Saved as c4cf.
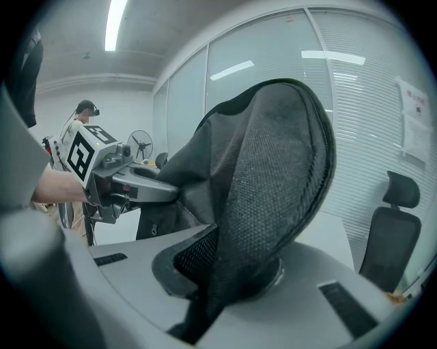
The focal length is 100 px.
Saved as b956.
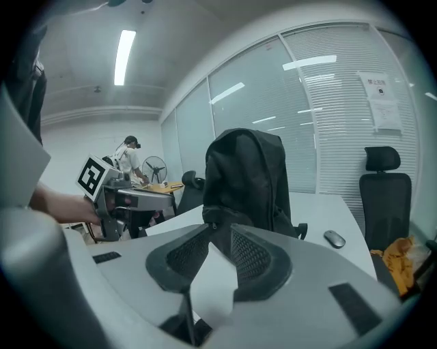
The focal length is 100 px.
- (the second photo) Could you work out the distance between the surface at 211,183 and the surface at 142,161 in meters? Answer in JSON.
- {"answer_m": 2.95}
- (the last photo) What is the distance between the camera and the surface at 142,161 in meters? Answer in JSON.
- {"answer_m": 2.42}
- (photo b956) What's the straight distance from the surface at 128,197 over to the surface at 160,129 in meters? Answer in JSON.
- {"answer_m": 3.31}
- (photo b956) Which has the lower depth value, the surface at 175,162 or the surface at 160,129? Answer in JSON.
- {"answer": "surface at 175,162"}
